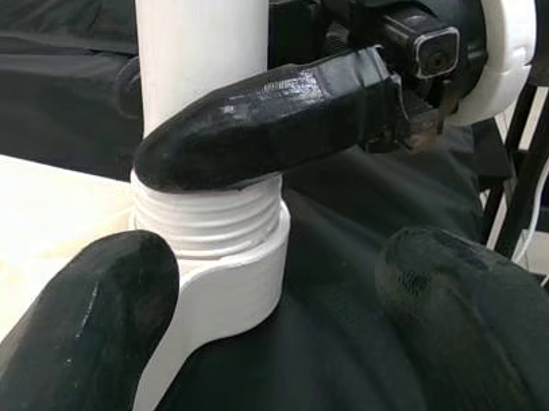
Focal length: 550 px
Depth reading at the surface at [246, 85]? Answer: approximately 138 mm
Say the depth of the surface at [229, 204]. Answer: approximately 156 mm
I need to know if the surface at [359, 404] is closer than 90 mm to the camera. Yes or no? Answer: no
depth from camera for the surface at [471, 0] Answer: approximately 156 mm
How far from the surface at [246, 85] is the surface at [310, 364]? Answer: approximately 92 mm
farther from camera: the surface at [519, 3] or the surface at [259, 290]? Answer: the surface at [259, 290]
what is distance between the surface at [471, 0] and the surface at [229, 204] Answer: approximately 87 mm
What's the distance to the surface at [310, 364] from the camera position? Answer: approximately 177 mm
